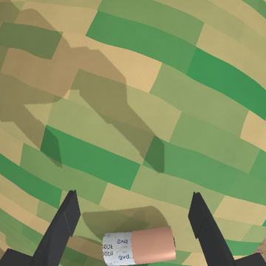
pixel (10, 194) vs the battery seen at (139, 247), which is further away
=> pixel (10, 194)
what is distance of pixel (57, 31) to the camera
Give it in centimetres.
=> around 11.7 cm
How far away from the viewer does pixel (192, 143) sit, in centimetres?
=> around 12.8 cm
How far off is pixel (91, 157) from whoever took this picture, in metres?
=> around 0.133 m
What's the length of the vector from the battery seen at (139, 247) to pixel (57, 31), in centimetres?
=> around 19.4 cm
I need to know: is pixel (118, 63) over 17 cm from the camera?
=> nope
